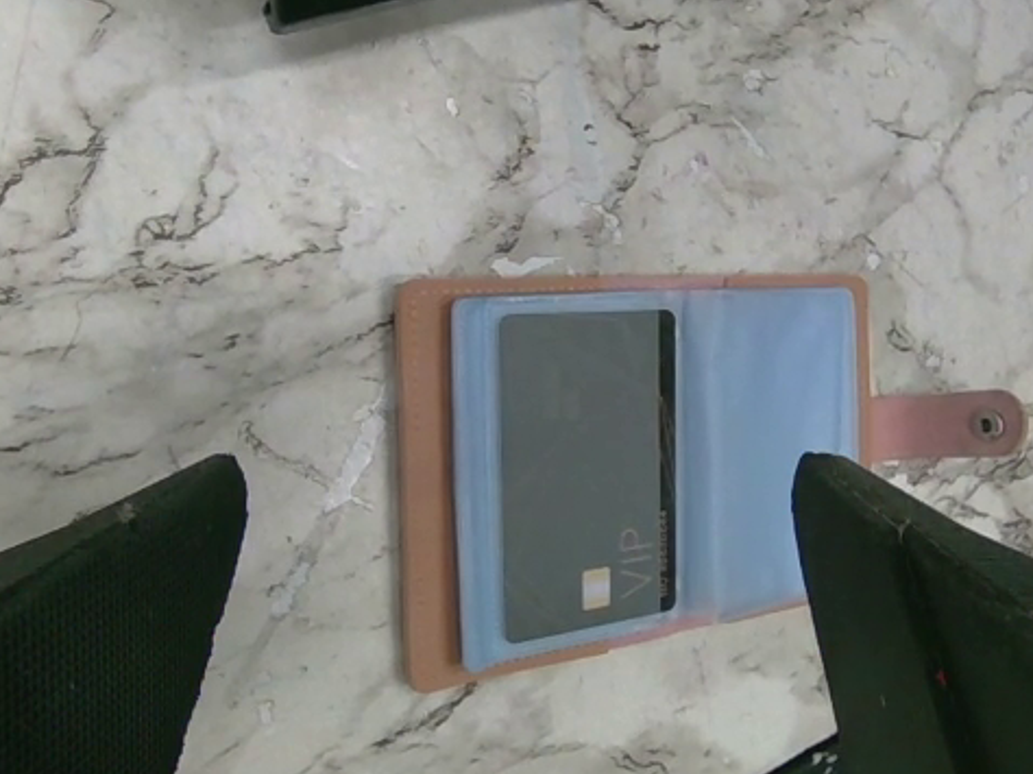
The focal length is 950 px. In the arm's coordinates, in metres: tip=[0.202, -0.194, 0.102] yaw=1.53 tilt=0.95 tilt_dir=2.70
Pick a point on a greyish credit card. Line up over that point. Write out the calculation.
Greyish credit card: at (585, 360)
Where the gripper would land: (348, 423)
Error right in the picture ≈ 0.060 m
Error up in the picture ≈ 0.015 m
Picture right, in the arm's axes = (cos(yaw), sin(yaw)) = (cos(1.53), sin(1.53)) = (0.041, 0.999)
Picture up, in the arm's axes = (-sin(yaw), cos(yaw)) = (-0.999, 0.041)
Move = error right × picture right + error up × picture up = 0.060 × (0.041, 0.999) + 0.015 × (-0.999, 0.041) = (-0.013, 0.061) m
Target = tip + move = (0.202, -0.194) + (-0.013, 0.061) = (0.189, -0.133) m
Distance to move = √((-0.013)² + 0.061²) = 0.062 m
Lined up already (within 0.02 m)? 0.062 ≥ 0.02, so no
